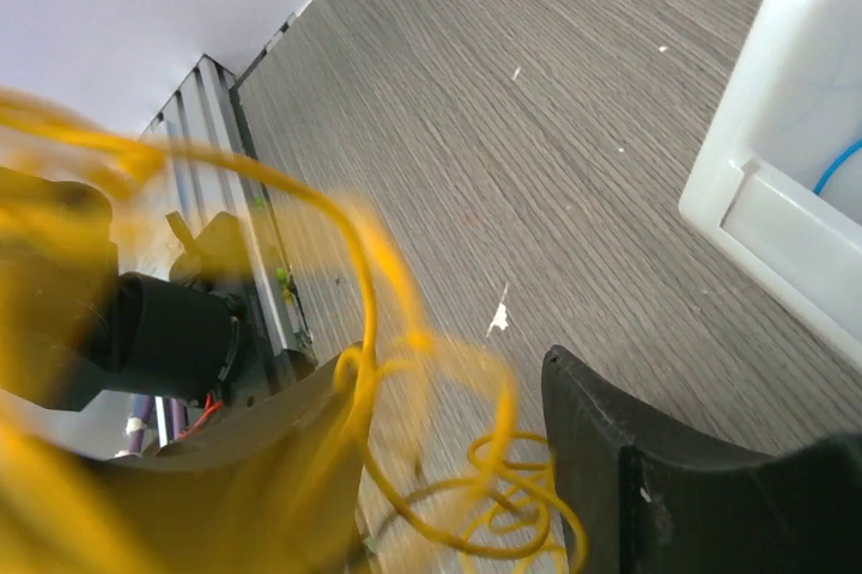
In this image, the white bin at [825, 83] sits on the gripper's right.
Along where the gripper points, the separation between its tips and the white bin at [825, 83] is 3.6 centimeters.
